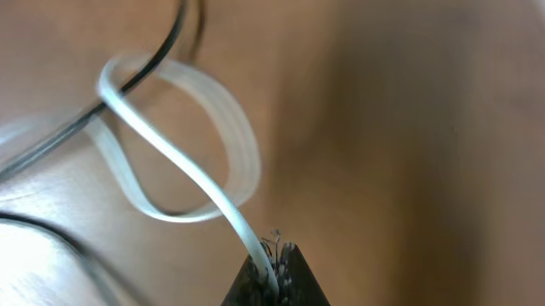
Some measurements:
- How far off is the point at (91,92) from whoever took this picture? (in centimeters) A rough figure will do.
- 21 cm
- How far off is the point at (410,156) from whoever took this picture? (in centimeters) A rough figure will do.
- 28 cm
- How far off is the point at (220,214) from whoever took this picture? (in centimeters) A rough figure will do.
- 24 cm
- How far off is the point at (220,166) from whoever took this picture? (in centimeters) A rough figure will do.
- 24 cm
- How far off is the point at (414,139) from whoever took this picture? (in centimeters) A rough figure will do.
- 29 cm
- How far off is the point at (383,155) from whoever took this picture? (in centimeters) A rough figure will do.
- 28 cm
